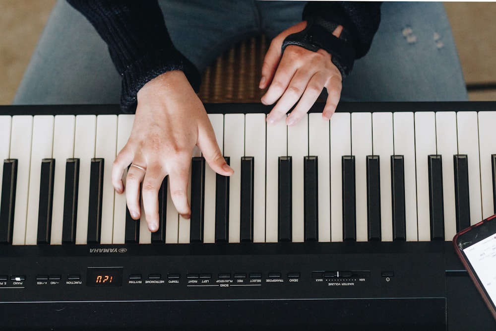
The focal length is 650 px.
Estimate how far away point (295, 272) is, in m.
0.692
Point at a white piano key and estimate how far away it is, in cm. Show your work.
Pixel: (35, 170)
Edge pixels: (29, 244), (44, 115)
Span in the image = √((44 - 29)² + (244 - 115)²) = 130 px
Real span ≈ 14.6 cm
Distance from the camera = focal length × real span / span in the image = 650 × 14.6 / 130 = 73.0 cm
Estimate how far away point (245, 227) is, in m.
0.702
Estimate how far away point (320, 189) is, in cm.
71.0
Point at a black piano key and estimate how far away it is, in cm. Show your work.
Pixel: (45, 201)
Edge pixels: (42, 243), (48, 159)
Span in the image = √((48 - 42)² + (243 - 159)²) = 84 px
Real span ≈ 9.3 cm
Distance from the camera = focal length × real span / span in the image = 650 × 9.3 / 84 = 72.0 cm
